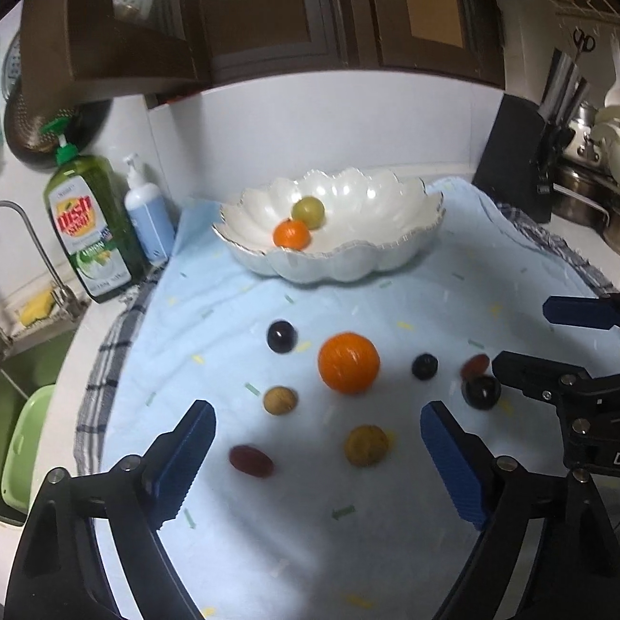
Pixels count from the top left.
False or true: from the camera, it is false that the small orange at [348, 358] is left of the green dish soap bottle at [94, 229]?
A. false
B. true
B
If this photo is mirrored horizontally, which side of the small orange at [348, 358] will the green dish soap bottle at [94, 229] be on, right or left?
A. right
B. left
A
